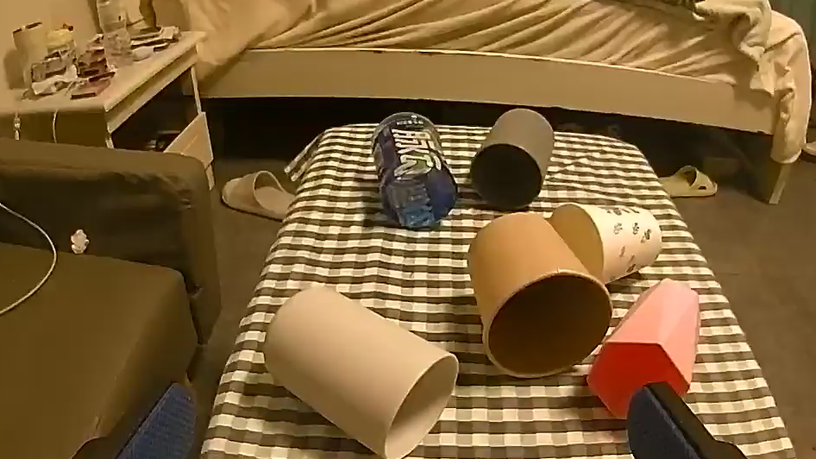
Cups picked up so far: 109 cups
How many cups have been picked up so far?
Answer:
109 cups
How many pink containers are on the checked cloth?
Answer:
Just one
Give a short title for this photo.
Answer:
Tipped-over containers on a checked cloth
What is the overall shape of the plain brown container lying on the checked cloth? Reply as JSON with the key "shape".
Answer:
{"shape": "tapered cylinder"}
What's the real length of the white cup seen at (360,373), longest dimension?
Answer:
Roughly 12.0 centimetres at its longest.
